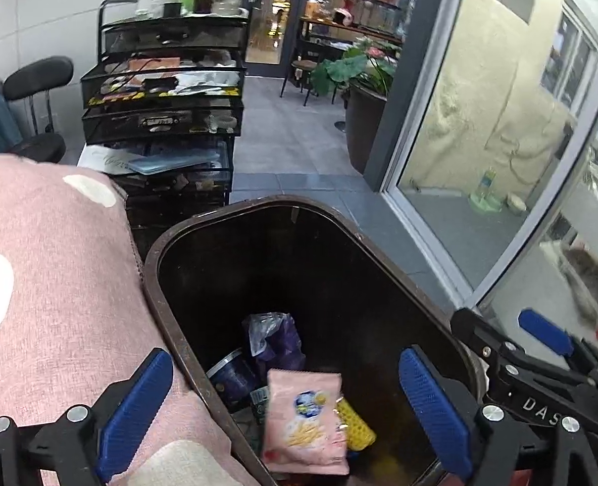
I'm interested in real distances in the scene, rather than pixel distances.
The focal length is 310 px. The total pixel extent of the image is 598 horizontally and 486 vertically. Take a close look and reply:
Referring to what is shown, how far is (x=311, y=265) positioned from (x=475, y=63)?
1.523 metres

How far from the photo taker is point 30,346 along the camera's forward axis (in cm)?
10.5

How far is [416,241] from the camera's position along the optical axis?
1.429 metres

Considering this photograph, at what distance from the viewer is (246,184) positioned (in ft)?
5.153

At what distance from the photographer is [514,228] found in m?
1.689

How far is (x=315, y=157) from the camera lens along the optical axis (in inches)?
83.64

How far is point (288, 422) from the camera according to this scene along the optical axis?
1.104ft

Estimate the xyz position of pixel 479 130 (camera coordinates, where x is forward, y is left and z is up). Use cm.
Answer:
(149.9, -104.4, 67.0)

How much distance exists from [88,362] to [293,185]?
4.999ft

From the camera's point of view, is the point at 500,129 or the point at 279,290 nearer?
the point at 279,290

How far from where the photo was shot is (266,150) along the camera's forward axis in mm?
2072

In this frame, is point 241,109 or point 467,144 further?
point 467,144

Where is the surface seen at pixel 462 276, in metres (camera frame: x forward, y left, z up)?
(1.206, -0.711, -0.134)

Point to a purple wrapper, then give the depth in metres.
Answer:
(278, 340), 0.410 metres

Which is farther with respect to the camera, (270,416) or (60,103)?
(60,103)

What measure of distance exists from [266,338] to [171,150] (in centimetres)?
53.3

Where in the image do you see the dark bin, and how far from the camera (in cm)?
(164, 249), 25.5 cm

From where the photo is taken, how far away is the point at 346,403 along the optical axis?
0.358 metres

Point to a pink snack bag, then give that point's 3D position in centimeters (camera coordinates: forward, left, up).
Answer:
(304,424), at (33.7, -0.9, -22.2)

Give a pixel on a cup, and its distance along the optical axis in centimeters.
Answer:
(235, 376), 40.5 centimeters

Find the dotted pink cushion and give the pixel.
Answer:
(8,305)

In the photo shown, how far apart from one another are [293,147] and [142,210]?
5.584ft
